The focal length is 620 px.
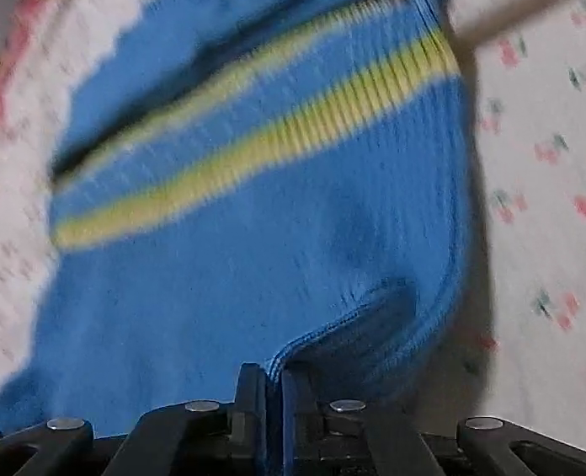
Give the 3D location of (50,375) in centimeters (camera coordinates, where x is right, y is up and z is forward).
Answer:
(-15.3, -8.8, 37.2)

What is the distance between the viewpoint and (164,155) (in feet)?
1.196

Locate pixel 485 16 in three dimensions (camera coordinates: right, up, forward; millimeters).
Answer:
(81, 92, 244)

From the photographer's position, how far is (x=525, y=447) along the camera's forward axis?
8.2cm

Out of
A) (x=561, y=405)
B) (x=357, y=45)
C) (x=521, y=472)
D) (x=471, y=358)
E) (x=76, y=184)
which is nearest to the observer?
(x=521, y=472)

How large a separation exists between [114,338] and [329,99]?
6.94 inches

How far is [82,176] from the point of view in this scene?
0.430 meters

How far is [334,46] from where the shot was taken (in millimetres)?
291

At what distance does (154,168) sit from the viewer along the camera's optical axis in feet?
1.202

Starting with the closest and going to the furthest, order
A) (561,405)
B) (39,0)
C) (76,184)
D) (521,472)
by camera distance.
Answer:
(521,472)
(561,405)
(76,184)
(39,0)

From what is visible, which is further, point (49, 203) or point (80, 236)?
point (49, 203)

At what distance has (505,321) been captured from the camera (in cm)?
19.4

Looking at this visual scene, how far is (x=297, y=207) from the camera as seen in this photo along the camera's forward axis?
0.876 ft

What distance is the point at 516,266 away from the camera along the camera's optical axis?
199 mm

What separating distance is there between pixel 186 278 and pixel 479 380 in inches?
6.63

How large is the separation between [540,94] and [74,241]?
1.003 ft

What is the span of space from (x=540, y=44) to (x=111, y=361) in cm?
26.6

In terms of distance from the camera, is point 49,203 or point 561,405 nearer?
point 561,405

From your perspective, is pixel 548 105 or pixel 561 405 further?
pixel 548 105

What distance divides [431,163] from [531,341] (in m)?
0.079

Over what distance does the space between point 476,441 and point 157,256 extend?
0.897 feet

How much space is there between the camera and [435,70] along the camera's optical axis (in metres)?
0.244

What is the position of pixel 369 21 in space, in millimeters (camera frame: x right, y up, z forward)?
(36, 102, 283)
